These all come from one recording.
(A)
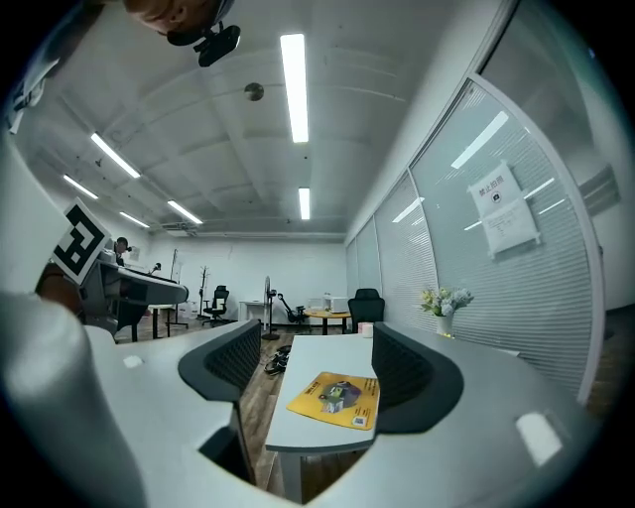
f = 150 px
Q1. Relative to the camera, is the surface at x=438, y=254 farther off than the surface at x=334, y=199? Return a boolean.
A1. false

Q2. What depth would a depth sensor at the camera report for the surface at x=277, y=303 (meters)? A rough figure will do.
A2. 4.0 metres

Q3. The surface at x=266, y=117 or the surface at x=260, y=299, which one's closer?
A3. the surface at x=266, y=117

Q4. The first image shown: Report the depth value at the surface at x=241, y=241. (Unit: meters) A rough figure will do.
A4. 4.6 metres

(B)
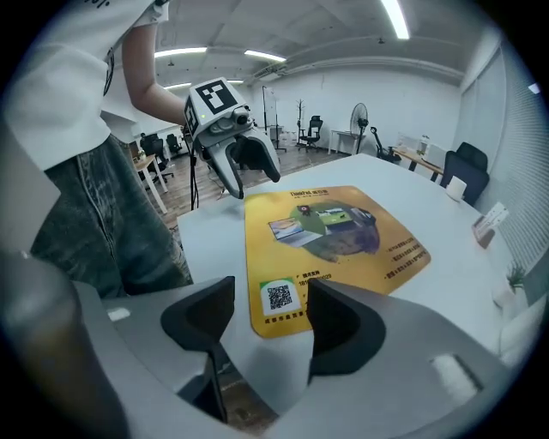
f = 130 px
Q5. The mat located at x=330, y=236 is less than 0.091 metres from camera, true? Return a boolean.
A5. false

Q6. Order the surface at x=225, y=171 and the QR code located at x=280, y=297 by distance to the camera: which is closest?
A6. the QR code located at x=280, y=297

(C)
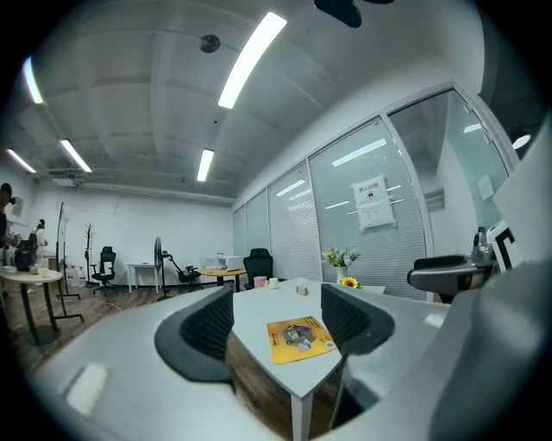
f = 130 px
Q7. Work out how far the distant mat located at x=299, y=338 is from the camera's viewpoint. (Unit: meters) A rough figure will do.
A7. 0.4 metres

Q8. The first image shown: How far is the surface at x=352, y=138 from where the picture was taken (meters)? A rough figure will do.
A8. 2.2 metres

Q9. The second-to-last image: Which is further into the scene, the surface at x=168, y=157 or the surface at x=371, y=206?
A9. the surface at x=168, y=157

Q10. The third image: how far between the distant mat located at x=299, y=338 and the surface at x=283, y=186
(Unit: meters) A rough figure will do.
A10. 2.0 metres

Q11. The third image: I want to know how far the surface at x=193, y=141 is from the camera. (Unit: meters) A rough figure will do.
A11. 2.5 metres

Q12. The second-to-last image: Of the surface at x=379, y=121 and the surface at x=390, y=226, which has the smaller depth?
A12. the surface at x=390, y=226

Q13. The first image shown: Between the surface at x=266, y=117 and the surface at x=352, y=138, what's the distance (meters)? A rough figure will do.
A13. 1.5 metres

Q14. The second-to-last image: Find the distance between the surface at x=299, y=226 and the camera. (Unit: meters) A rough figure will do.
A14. 0.2 metres

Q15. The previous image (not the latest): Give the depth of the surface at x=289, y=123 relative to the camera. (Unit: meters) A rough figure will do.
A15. 4.3 metres

